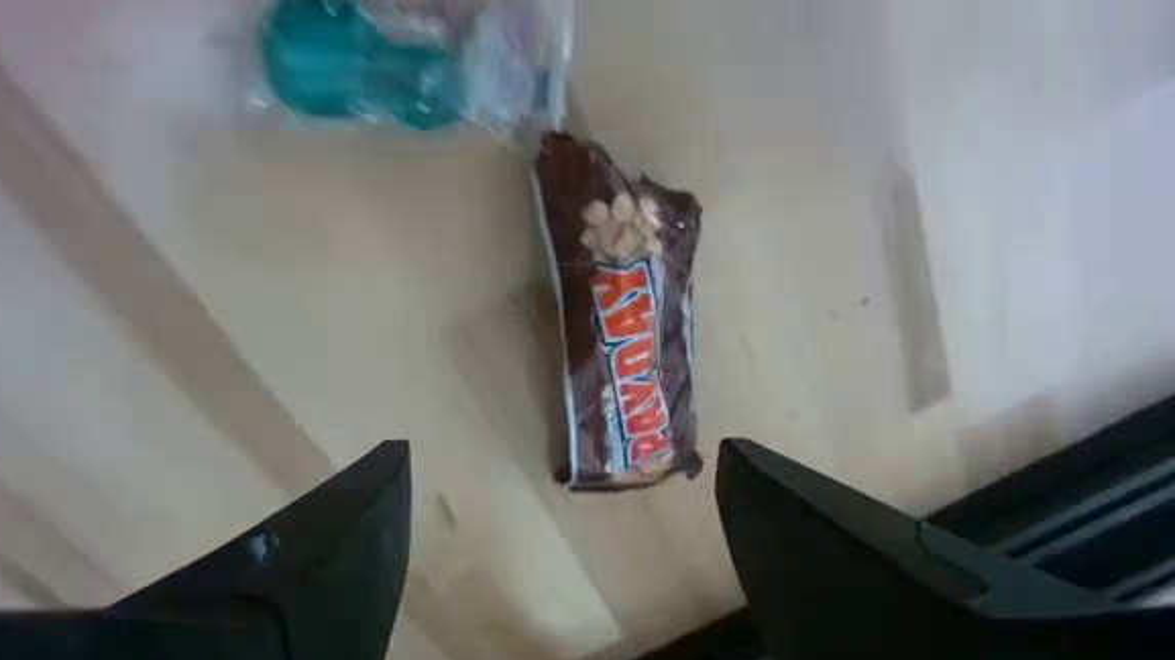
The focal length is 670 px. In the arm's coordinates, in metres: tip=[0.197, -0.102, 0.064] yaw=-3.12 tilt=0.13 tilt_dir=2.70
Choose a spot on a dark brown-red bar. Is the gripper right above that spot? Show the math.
Dark brown-red bar: at (624, 369)
Spot straight below the gripper: (525, 319)
Offset right in the picture ≈ 0.021 m
Offset up in the picture ≈ -0.005 m
Picture right, in the arm's axes = (cos(yaw), sin(yaw)) = (cos(-3.12), sin(-3.12)) = (-1.000, -0.022)
Picture up, in the arm's axes = (-sin(yaw), cos(yaw)) = (0.022, -1.000)
Move = offset right × picture right + offset up × picture up = 0.021 × (-1.000, -0.022) + (-0.005) × (0.022, -1.000) = (-0.021, 0.005) m
Goal = tip + move = (0.197, -0.102) + (-0.021, 0.005) = (0.176, -0.097) m
Length of the move = √((-0.021)² + 0.005²) = 0.022 m
Lined up (within 0.02 m)? 0.022 ≥ 0.02, so no
